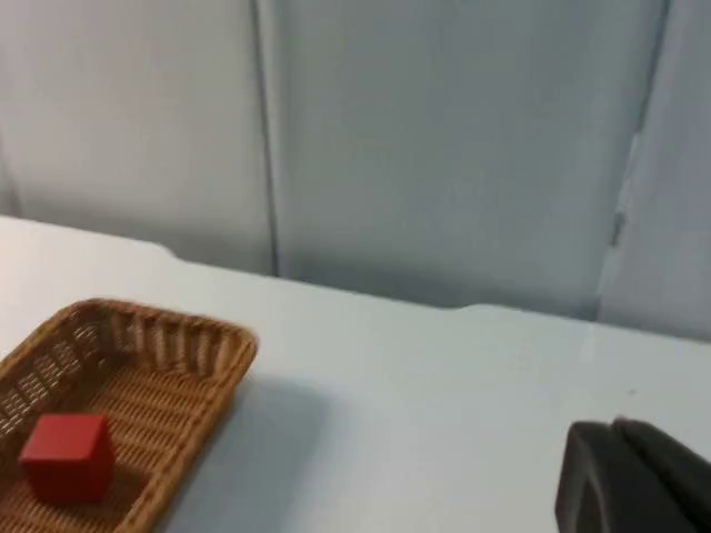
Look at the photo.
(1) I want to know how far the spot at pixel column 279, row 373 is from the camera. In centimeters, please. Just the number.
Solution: 67.7
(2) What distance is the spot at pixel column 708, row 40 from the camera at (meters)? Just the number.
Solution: 0.616
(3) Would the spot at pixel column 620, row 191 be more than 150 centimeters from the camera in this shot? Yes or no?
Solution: No.
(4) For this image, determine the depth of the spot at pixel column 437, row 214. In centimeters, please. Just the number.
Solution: 79.5
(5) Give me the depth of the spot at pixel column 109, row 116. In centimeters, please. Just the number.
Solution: 85.9
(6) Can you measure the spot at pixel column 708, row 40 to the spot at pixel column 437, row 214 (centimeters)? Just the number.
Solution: 31.7
